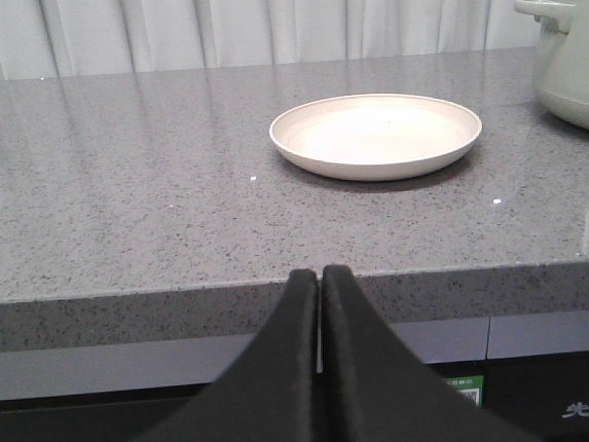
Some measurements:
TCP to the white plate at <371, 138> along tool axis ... 15.2 inches
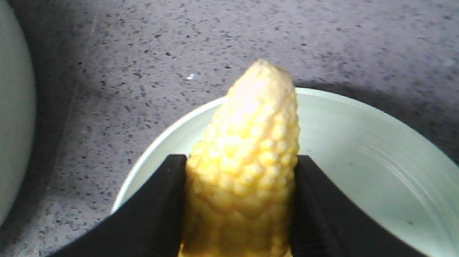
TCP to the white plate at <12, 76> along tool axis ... 4.5 inches
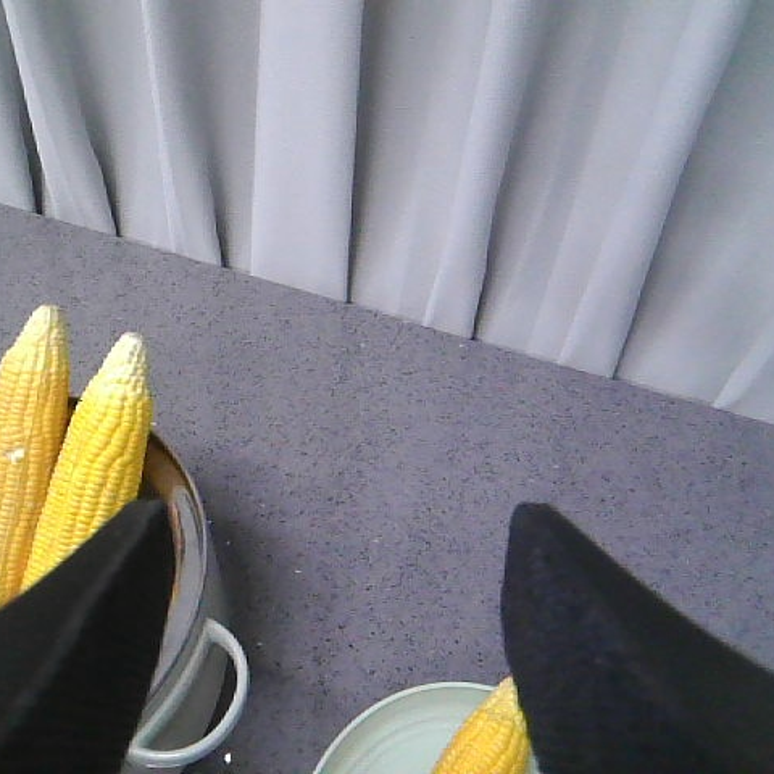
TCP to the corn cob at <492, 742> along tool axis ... 9.3 inches
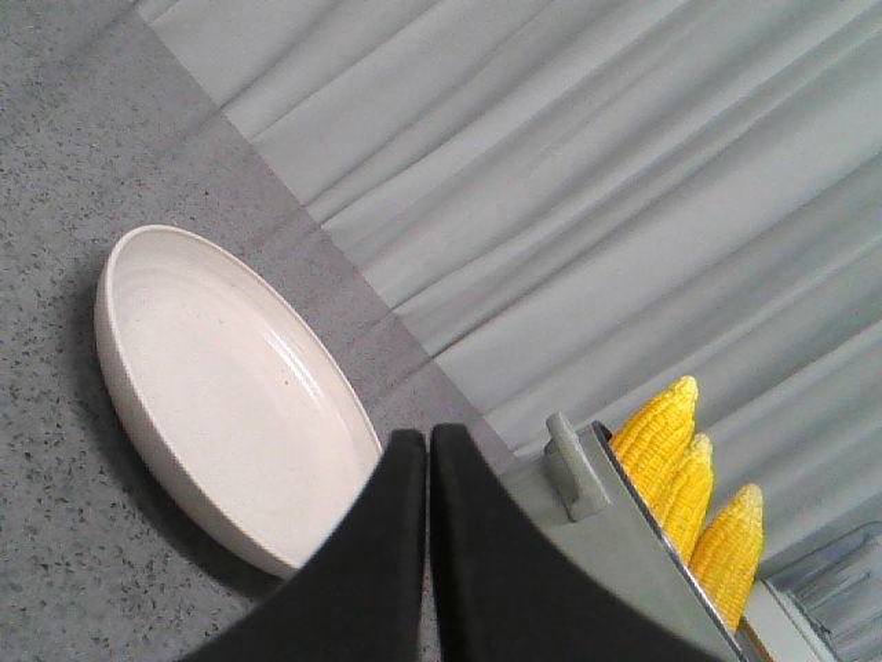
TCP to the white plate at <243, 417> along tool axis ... 7.7 inches
